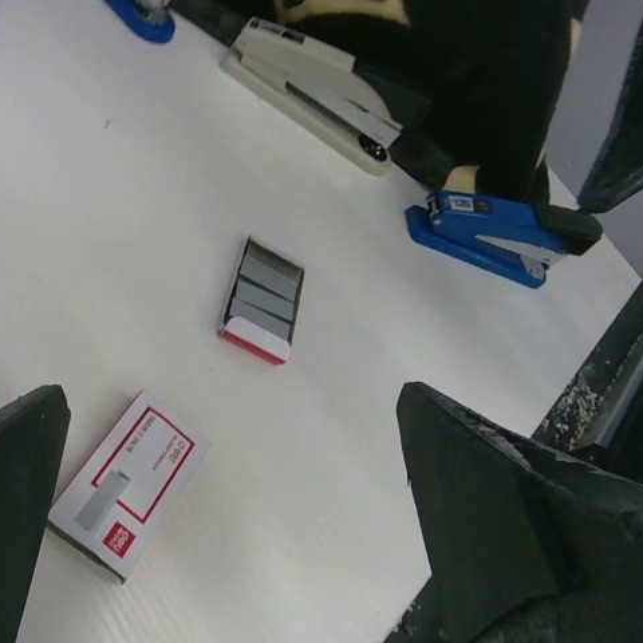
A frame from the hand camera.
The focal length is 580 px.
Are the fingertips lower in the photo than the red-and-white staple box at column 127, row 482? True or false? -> False.
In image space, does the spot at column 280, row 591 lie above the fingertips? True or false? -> False.
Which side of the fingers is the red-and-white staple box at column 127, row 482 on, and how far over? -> 4.3 cm left, roughly.
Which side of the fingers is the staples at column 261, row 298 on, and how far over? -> 1.5 cm right, roughly.
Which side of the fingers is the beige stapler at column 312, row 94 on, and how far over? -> 5.8 cm right, roughly.
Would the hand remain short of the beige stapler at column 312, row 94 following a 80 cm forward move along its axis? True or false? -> False
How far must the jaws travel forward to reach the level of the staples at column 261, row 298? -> The staples at column 261, row 298: 13.4 cm.
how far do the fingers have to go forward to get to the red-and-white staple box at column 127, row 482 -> That'd be 1.7 cm.
